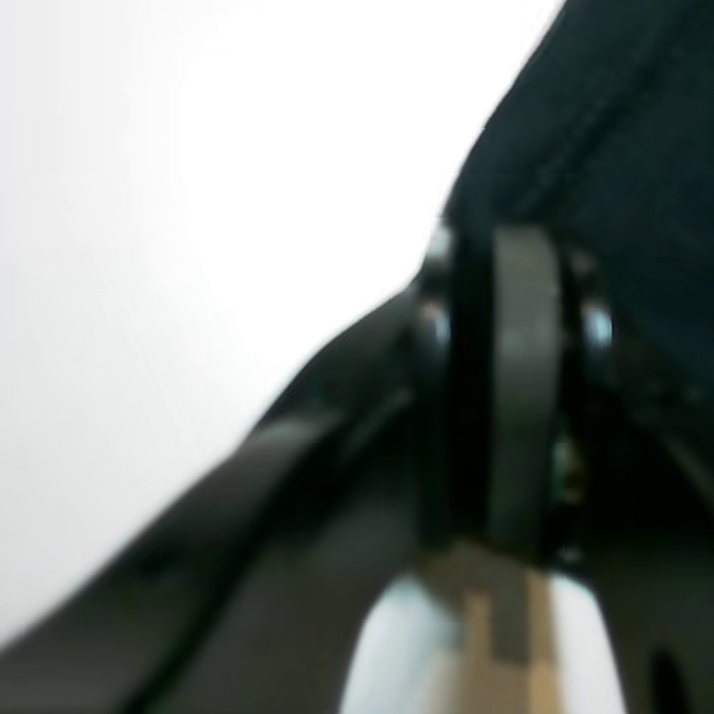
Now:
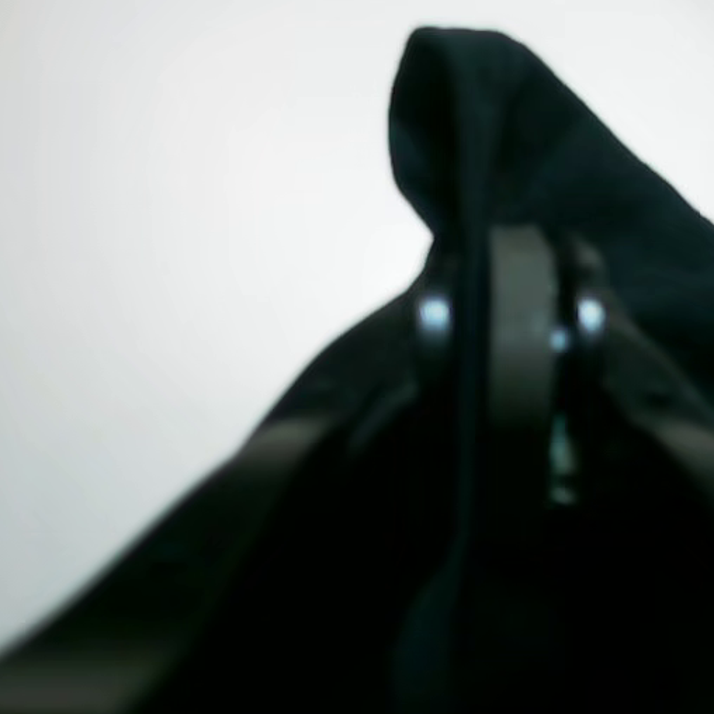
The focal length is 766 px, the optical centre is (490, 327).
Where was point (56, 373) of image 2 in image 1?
out of view
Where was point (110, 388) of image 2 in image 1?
out of view
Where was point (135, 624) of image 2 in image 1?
on the gripper
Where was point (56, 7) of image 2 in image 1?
out of view
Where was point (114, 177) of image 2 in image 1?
out of view
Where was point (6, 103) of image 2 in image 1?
out of view
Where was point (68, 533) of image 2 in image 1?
out of view
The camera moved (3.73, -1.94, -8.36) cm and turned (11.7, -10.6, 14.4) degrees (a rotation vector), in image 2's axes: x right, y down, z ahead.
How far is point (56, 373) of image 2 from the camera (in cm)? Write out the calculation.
Match in image 1: out of view, so can't triangulate
Estimated depth ≈ 21.4 cm
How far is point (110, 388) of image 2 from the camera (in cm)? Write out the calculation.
Match in image 1: out of view, so can't triangulate
Estimated depth ≈ 21.2 cm
